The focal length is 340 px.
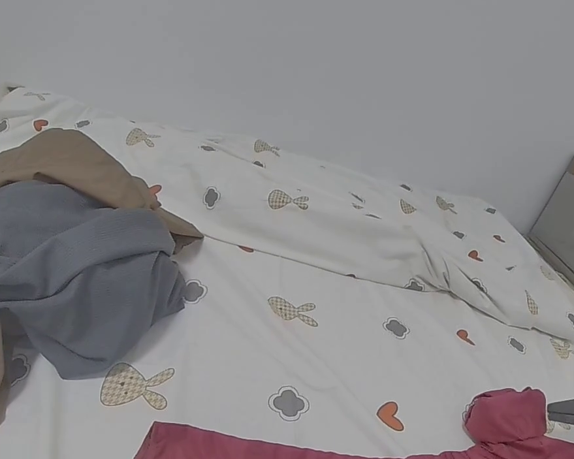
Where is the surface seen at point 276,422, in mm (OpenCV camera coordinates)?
(-17, 204, 327)

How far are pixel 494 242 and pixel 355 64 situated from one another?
65.5 cm

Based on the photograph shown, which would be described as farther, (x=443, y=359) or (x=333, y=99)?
(x=333, y=99)

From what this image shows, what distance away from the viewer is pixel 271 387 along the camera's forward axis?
14.55 inches

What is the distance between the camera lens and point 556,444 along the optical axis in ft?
1.00

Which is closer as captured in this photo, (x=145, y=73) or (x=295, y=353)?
(x=295, y=353)

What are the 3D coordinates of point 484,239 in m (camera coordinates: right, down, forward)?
(0.559, 0.005, 0.887)

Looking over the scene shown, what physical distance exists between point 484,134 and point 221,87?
0.86 meters

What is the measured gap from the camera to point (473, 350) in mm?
504

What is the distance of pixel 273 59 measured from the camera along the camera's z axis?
980mm

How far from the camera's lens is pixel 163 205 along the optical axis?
717 millimetres

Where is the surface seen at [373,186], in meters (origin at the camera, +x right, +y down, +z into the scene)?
(0.238, -0.126, 0.954)

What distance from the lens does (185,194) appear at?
0.73 metres

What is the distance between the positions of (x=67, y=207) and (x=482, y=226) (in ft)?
3.39

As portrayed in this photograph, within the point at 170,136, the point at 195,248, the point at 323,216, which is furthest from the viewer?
the point at 170,136

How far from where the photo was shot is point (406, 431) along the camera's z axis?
1.114 feet

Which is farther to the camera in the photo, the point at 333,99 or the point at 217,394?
the point at 333,99

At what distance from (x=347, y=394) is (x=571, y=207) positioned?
1.26m

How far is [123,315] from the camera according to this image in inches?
13.96

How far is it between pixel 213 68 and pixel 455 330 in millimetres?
930

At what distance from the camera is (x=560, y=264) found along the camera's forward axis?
3.461 feet

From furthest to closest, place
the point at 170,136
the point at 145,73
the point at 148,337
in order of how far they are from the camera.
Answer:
the point at 145,73, the point at 170,136, the point at 148,337

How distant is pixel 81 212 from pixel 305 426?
1.182 ft
